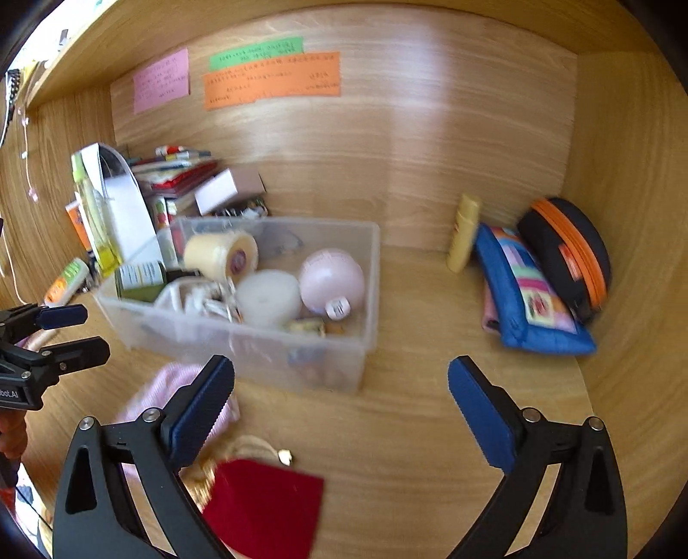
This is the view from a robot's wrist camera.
(1) How far from the camera would you say the point at (x=492, y=398) is? Reply in plain English.
Solution: About 71 mm.
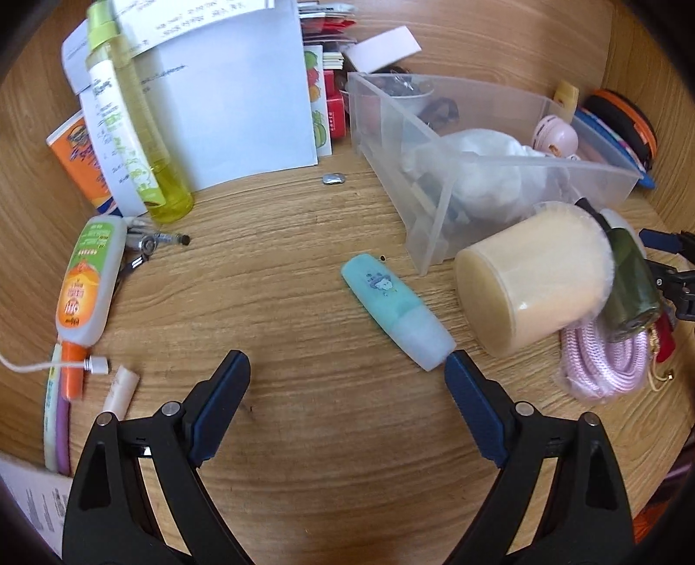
(2) How far from the camera would you say the point at (x=237, y=361) is? Reply in plain English.
Solution: About 100 mm.
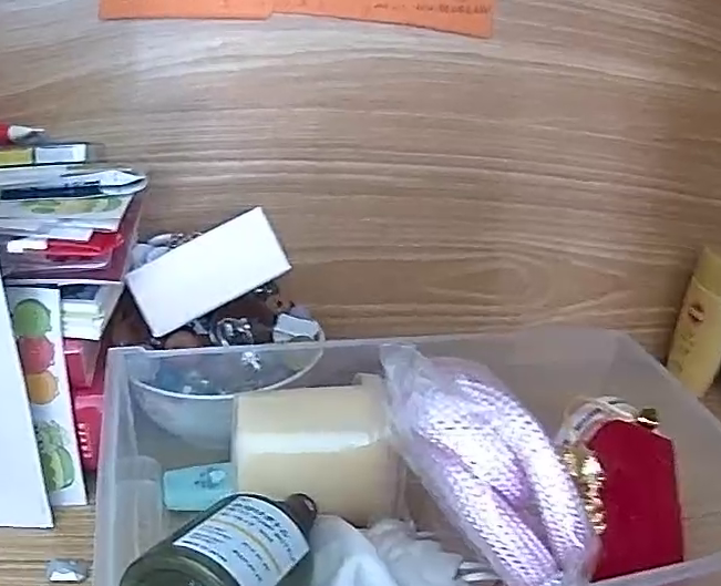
(3) How far from the camera would you say the point at (x=209, y=191) is? Reply in plain English.
Solution: About 368 mm.
